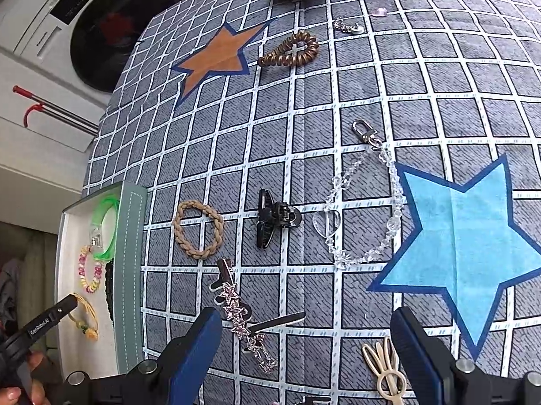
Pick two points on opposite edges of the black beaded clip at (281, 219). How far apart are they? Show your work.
True size ~ 3.0 cm
Edge pixels: (258, 218), (300, 221)
Size in the image = sqrt((300 - 258)**2 + (221 - 218)**2) = 42 px
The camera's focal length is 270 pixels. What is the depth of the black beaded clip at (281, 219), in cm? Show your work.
Depth = focal length * true size / size in the image = 270 * 3.0 / 42 = 19.3 cm
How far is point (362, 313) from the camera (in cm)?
16.9
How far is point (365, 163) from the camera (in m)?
0.186
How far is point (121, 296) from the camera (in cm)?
21.8
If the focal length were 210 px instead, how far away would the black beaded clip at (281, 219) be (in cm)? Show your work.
Depth = focal length * true size / size in the image = 210 * 3.0 / 42 = 15.0 cm
